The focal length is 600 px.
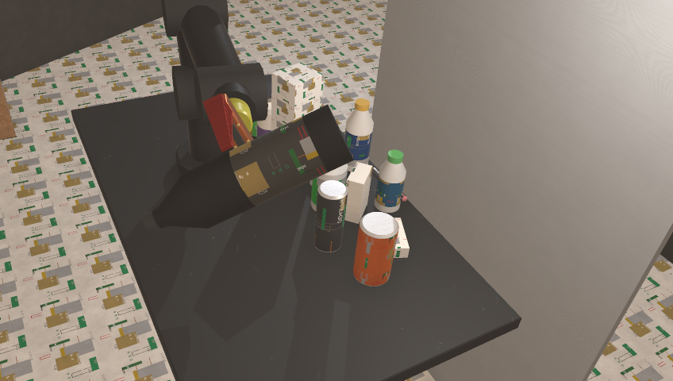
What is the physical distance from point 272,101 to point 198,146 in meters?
0.18

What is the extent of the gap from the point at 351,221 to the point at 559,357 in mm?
660

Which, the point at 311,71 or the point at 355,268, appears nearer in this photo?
the point at 355,268

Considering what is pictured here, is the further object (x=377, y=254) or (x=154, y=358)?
(x=154, y=358)

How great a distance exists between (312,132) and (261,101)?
0.27 metres

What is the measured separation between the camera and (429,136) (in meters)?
1.68

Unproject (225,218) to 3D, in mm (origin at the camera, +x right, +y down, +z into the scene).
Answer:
(-158, 40, 857)

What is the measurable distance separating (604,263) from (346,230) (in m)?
0.55

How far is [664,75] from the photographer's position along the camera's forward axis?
1029 mm

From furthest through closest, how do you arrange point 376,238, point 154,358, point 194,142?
1. point 154,358
2. point 194,142
3. point 376,238

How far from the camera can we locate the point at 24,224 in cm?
241.2

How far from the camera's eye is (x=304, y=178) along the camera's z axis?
839 mm

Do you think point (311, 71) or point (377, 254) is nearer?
point (377, 254)

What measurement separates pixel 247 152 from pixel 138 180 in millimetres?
487

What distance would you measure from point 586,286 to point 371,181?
20.47 inches

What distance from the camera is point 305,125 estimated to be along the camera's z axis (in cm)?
82.4

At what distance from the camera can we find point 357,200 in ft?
3.75

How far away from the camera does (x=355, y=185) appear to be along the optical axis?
1.12 metres

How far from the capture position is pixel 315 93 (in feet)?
4.00

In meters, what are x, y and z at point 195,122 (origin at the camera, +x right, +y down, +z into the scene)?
(-0.276, -0.133, 1.178)

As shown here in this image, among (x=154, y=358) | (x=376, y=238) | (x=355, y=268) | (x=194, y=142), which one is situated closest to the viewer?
(x=376, y=238)

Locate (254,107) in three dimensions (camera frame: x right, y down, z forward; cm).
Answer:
(-14.1, -14.2, 103.0)

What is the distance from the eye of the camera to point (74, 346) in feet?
6.51
